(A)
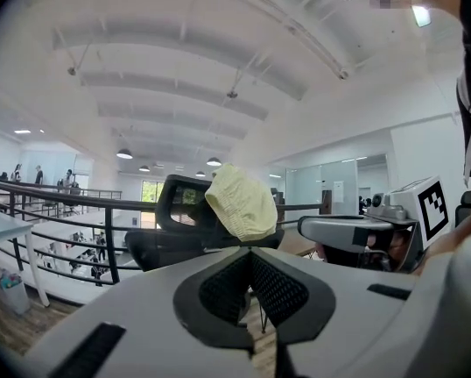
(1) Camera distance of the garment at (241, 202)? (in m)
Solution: The depth is 0.22 meters.
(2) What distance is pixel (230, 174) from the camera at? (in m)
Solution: Maybe 0.23 meters.
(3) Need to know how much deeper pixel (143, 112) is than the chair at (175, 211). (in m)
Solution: The gap is 3.35 meters.
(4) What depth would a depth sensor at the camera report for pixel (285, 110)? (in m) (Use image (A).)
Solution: It's about 3.15 meters away.
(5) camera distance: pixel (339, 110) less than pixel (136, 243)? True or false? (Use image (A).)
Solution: false
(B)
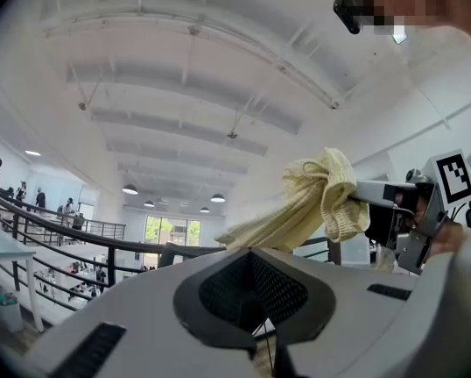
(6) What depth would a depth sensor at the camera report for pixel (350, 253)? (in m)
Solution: 3.01 meters from the camera.
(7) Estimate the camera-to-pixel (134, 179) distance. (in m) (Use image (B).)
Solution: Approximately 5.48 meters.
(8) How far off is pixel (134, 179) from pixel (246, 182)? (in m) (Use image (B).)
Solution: Around 5.22 meters, point to point.
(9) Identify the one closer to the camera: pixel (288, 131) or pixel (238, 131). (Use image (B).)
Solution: Pretty sure it's pixel (288, 131).
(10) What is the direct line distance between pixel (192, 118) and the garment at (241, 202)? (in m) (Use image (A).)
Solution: Around 5.05 meters.
